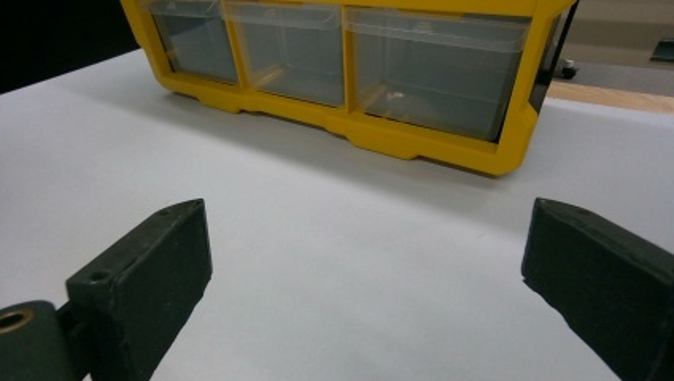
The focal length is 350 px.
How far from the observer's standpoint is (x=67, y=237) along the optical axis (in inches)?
9.04

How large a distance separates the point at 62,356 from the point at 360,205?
0.193m

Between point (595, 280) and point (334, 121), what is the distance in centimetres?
23.6

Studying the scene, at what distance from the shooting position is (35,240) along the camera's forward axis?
0.755ft

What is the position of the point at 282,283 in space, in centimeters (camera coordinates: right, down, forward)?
(-2.9, 5.1, 19.0)

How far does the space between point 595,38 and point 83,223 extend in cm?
144.1

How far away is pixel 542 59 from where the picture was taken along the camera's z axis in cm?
21.1

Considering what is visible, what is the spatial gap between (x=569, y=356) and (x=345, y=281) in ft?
0.349

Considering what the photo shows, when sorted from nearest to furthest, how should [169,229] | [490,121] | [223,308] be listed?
[169,229], [223,308], [490,121]

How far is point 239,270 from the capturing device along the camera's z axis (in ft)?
0.651

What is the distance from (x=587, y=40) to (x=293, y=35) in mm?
1266

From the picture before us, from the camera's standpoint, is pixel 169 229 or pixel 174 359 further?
pixel 174 359

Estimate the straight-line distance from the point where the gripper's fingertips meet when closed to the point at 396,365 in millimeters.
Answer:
81

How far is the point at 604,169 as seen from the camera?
246mm

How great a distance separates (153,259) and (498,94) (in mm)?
220

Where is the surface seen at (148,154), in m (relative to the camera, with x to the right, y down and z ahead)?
(-0.166, -0.033, 0.305)

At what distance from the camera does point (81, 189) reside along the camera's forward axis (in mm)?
271

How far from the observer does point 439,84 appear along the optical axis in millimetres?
238

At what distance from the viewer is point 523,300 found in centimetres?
17.1

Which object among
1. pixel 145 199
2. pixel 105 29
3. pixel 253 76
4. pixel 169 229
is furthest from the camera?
pixel 105 29

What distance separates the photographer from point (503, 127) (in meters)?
0.227

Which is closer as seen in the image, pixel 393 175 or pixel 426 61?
pixel 426 61

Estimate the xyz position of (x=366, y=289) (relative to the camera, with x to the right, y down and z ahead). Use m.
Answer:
(0.016, 0.052, 0.183)

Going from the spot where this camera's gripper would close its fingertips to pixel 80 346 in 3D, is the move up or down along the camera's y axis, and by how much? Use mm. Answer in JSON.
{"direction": "down", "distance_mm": 17}

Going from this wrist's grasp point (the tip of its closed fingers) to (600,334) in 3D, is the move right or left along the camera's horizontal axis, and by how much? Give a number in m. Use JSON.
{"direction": "right", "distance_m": 0.048}

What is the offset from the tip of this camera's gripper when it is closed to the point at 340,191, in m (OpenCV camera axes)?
(-0.005, -0.008, 0.135)

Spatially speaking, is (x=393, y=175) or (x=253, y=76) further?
(x=253, y=76)
